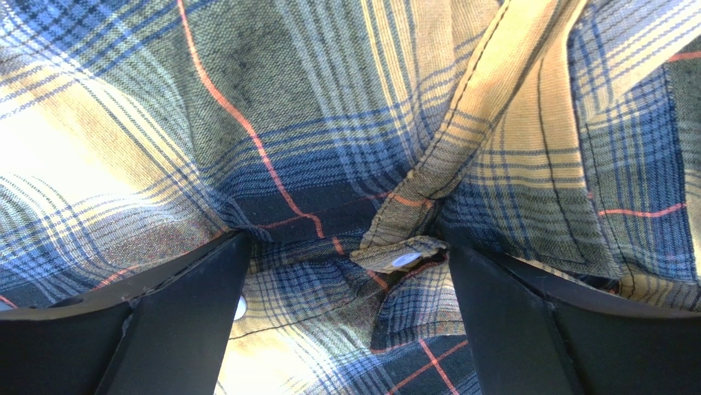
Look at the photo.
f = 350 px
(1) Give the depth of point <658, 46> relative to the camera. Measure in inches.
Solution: ~3.4 in
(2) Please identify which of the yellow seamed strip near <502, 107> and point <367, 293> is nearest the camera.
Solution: the yellow seamed strip near <502, 107>
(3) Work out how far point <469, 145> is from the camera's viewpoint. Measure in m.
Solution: ~0.111 m
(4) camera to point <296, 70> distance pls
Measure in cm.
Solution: ~9.8 cm
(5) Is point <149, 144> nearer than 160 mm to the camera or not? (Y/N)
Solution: Y
